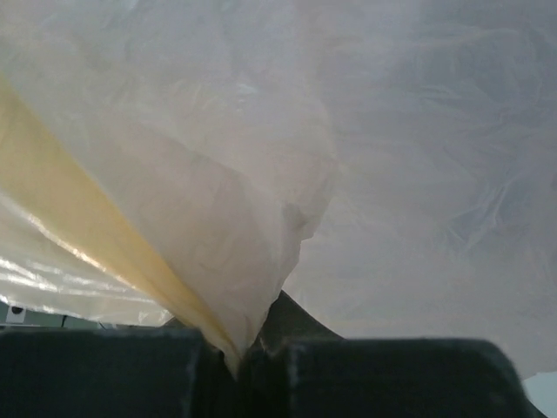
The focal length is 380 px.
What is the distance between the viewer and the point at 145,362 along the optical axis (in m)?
0.03

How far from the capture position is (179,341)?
3.2cm

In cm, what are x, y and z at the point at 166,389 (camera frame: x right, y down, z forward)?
(-0.9, 1.5, 3.0)

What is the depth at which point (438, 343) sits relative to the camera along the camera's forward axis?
34 mm

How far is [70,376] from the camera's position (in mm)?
30

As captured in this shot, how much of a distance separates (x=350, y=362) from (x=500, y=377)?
0.01m

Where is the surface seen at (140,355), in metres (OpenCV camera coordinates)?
(-0.012, 0.012, 0.031)

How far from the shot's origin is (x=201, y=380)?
3.8 cm

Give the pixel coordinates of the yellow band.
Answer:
[77,218]

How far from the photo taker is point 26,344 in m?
0.03

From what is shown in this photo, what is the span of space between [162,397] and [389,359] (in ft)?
0.06

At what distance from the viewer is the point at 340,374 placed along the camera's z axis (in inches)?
1.24

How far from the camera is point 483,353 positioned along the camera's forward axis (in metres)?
0.03
